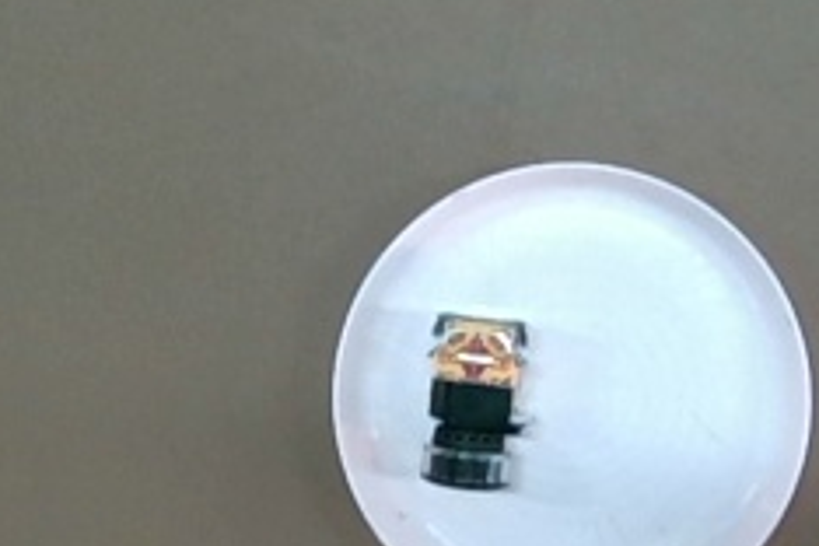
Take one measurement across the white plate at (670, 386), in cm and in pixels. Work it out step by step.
Actual size ~ 18.4 cm
Opposite edges: (334, 400), (810, 400)
Size in pixels = 810 - 334 = 476 px
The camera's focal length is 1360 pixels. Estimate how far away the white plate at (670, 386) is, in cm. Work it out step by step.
Depth = focal length * actual size / size in pixels = 1360 * 18.4 / 476 = 52.6 cm
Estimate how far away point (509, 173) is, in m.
0.517
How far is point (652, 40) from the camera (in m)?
0.525
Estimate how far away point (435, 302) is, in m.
0.534
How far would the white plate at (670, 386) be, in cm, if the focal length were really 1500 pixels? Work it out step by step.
Depth = focal length * actual size / size in pixels = 1500 * 18.4 / 476 = 58.0 cm
